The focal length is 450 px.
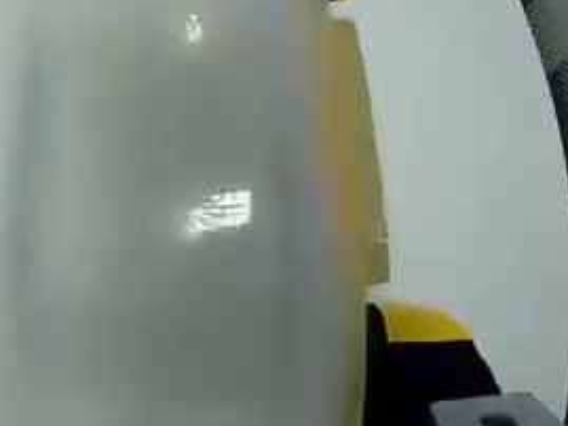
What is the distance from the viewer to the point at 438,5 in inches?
7.61

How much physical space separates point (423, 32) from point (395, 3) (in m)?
0.019

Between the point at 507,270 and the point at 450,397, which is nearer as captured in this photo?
the point at 450,397

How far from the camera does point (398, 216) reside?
0.580ft

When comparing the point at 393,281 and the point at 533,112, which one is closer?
the point at 393,281

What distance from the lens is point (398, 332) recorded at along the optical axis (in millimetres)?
107

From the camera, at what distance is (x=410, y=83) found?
185mm

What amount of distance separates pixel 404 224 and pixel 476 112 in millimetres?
62

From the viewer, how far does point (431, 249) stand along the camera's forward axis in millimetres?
178

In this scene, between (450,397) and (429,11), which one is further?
(429,11)

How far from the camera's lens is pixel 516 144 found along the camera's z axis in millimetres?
190

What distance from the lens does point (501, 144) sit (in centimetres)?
18.9

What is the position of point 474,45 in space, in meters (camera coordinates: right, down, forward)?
(0.097, -0.072, 0.194)

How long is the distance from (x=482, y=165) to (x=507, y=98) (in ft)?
0.125

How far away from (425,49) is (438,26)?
1.6 cm

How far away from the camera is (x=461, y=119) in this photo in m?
0.187

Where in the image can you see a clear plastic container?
[136, 224]

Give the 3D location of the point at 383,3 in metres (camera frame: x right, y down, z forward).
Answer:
(0.051, -0.092, 0.189)
